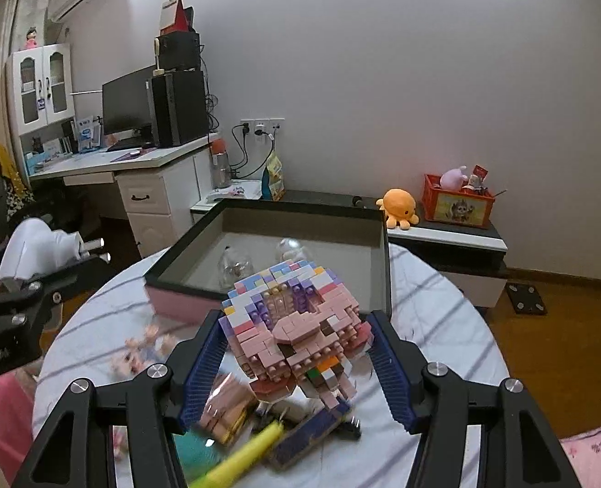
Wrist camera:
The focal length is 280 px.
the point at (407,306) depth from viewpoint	32.3 centimeters
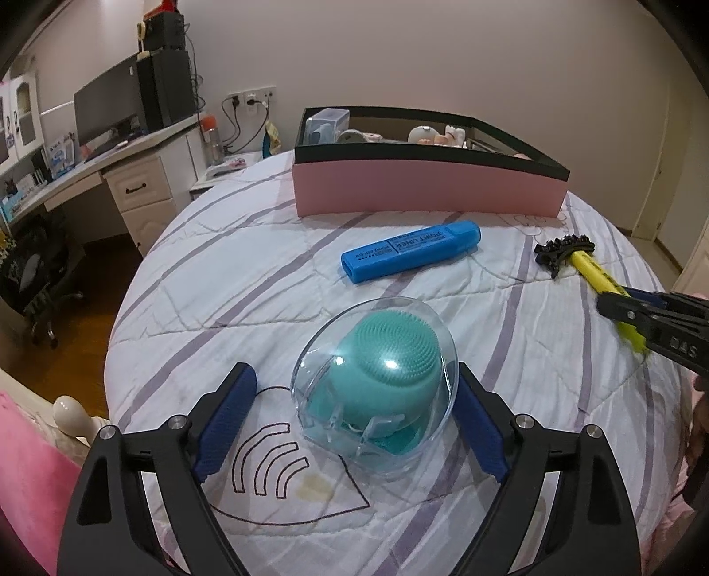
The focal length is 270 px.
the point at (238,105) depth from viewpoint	101.9 centimeters
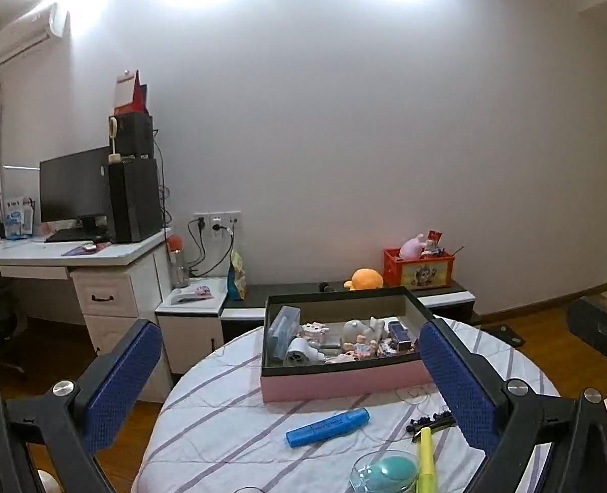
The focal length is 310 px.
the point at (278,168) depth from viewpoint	148.6 centimeters
